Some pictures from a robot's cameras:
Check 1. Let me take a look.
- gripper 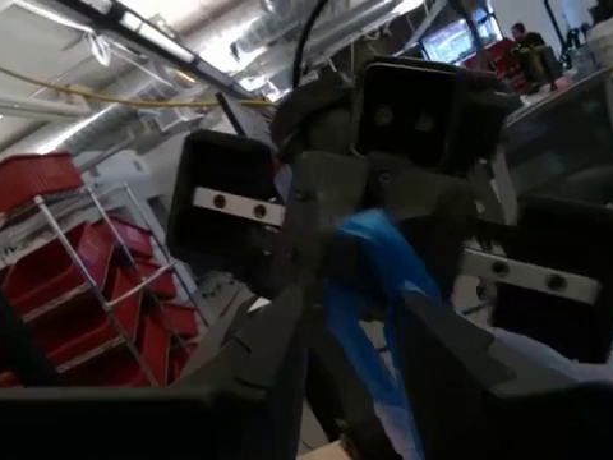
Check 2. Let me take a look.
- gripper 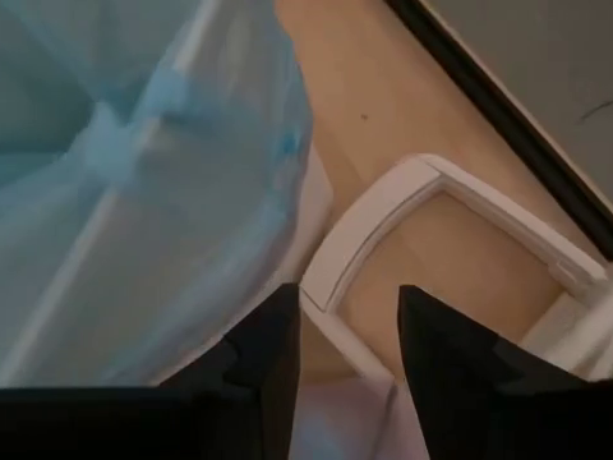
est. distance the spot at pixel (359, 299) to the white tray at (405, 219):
0.09 metres
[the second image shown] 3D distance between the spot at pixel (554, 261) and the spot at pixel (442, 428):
0.33 metres
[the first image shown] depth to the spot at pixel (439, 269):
0.14 metres
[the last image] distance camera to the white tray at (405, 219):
0.39 metres
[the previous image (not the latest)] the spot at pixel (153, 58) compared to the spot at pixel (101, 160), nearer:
The spot at pixel (153, 58)
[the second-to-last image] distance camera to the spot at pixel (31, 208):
2.10 metres
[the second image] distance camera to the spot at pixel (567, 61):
1.18 metres
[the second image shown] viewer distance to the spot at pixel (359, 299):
0.39 metres
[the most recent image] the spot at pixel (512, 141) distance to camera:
0.38 metres
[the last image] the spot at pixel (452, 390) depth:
0.07 metres
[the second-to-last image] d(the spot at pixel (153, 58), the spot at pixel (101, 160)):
2.75 metres
